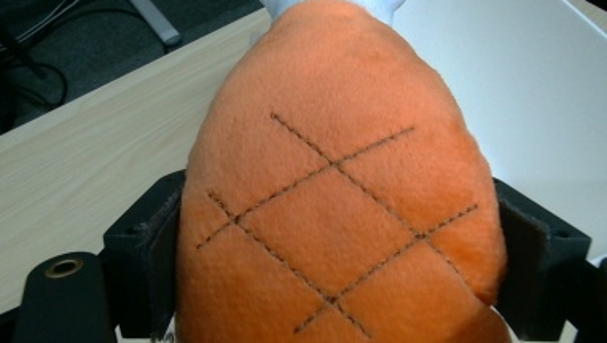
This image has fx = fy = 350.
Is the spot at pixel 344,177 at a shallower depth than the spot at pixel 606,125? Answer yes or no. yes
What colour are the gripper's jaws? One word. Black
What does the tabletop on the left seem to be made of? It seems to be made of pale wood or a wood-look laminate.
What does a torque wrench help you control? How tightly a bolt is turned
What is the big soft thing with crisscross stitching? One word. Toy
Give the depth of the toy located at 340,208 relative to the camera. Somewhere near 6.2 cm.
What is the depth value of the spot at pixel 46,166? Looks like 33.4 cm.
